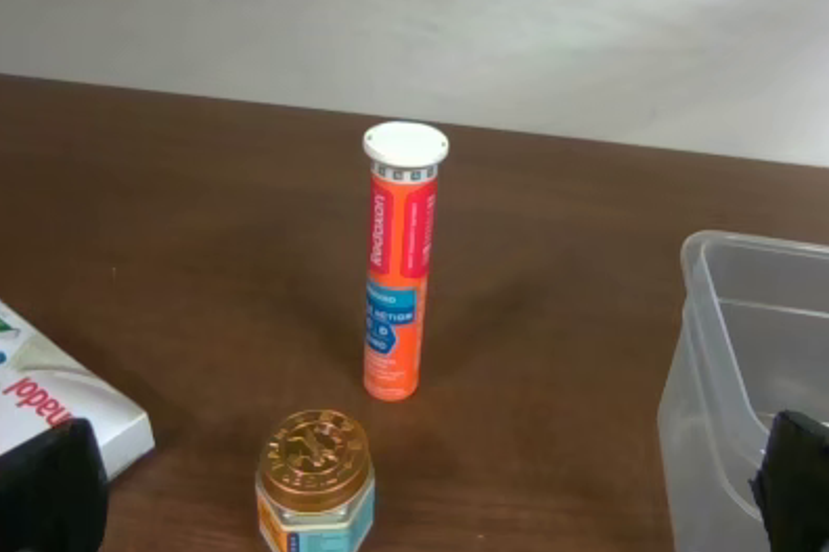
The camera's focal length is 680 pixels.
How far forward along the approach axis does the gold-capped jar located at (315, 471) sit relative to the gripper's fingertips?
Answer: Around 10.1 centimetres to go.
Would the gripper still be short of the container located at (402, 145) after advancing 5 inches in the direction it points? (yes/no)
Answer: yes
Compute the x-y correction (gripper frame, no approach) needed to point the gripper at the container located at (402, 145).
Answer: In the end effector's frame, pointing the fingers straight at the container located at (402, 145) calls for a shift of 1.5 centimetres left and 2.5 centimetres down.
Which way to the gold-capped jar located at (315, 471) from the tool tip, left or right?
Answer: Left.
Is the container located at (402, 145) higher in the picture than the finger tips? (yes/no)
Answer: Yes.
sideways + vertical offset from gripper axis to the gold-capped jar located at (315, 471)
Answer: The gripper should go 4.3 centimetres left and 11.3 centimetres down.
